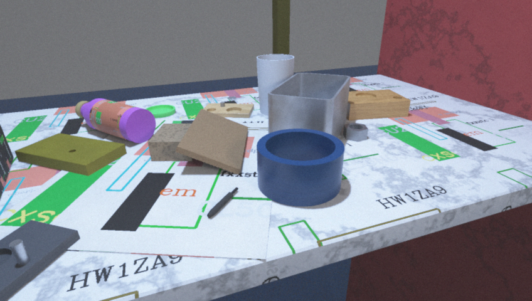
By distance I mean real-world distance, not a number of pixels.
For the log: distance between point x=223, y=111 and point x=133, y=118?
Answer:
~0.171 m
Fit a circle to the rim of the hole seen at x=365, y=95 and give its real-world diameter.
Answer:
~0.038 m
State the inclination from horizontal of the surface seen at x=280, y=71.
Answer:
~88°
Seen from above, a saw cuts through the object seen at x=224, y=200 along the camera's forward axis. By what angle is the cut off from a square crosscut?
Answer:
~64°
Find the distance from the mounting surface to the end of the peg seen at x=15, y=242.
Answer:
~0.019 m
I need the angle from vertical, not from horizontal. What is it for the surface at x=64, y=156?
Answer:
~90°
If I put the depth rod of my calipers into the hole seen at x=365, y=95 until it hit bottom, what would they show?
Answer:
~0.004 m
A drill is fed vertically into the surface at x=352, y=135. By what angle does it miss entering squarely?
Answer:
~90°
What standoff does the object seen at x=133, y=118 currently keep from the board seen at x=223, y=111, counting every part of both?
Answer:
~0.106 m
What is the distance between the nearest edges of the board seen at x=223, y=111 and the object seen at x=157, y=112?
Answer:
~0.053 m
